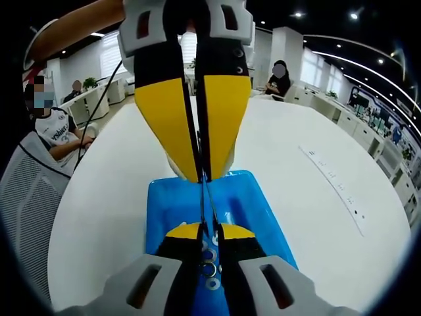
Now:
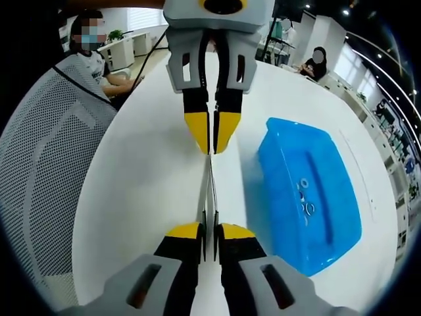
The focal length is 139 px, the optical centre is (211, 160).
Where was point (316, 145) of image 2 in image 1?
[238, 189]
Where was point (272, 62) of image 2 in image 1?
hidden
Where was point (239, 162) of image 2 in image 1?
[143, 225]
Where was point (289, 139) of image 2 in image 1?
[192, 193]
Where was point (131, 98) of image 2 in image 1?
[79, 166]
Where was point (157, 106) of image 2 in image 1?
[93, 175]
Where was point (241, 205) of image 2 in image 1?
hidden
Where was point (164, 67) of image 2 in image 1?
[110, 127]
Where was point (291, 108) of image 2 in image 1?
hidden
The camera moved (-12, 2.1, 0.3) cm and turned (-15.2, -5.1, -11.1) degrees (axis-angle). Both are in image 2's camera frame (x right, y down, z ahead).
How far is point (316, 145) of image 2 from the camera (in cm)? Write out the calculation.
Same point in image 1: (238, 189)
Lens distortion: too large to triangulate
Estimated depth ~ 17.5 cm
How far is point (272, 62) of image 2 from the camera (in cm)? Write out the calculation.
Same point in image 1: hidden, so can't triangulate
Estimated depth ~ 162.0 cm
